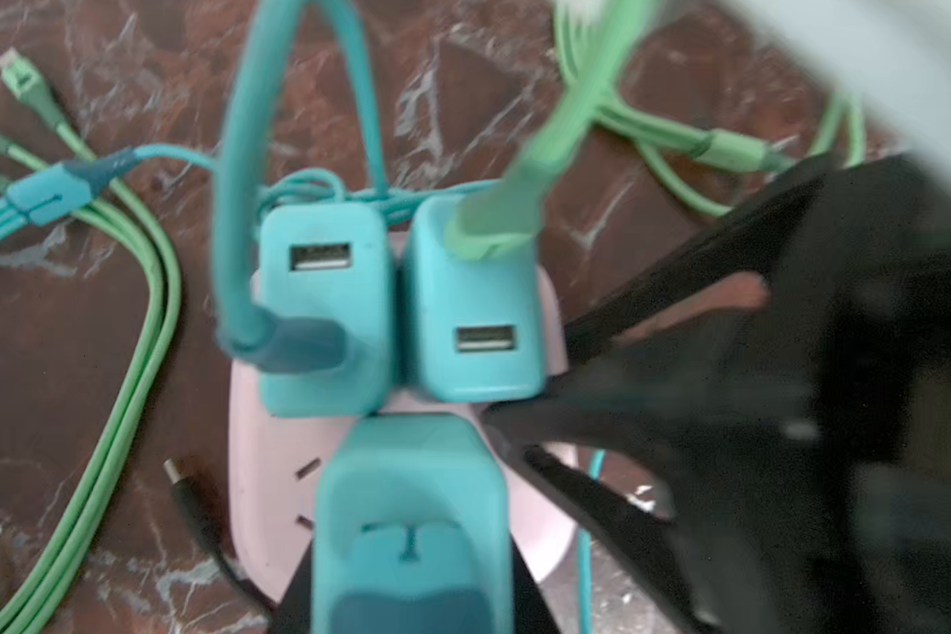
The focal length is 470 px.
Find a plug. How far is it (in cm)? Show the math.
Pixel: (326, 259)
Opposite edges: (326, 204), (328, 416)
Size in pixels = √((328 - 326)² + (416 - 204)²) = 212 px
Actual size ≈ 3.9 cm
Depth = focal length × actual size / size in pixels = 470 × 3.9 / 212 = 8.6 cm
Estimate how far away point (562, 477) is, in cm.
11.5
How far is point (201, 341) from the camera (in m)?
0.17
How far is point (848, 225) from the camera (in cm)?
7.1
